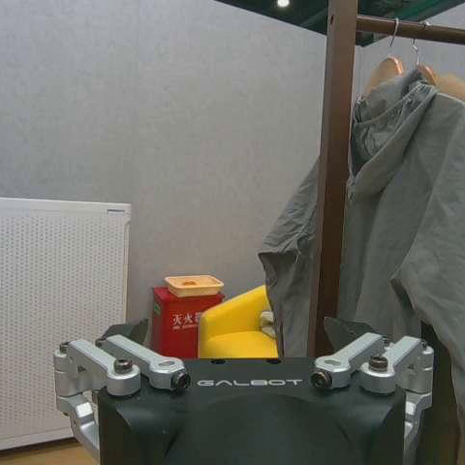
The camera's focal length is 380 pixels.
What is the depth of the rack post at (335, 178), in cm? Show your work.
Physical size ≈ 4.1 cm
Edge pixels: (318, 177), (345, 179)
Size in pixels = √((345 − 318)² + (179 − 177)²) = 27 px
Depth = focal length × physical size ÷ size in pixels = 380 × 4.1 ÷ 27 = 57.7 cm
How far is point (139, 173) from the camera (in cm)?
203.1
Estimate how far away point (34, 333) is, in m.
1.53
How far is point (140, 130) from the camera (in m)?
2.01
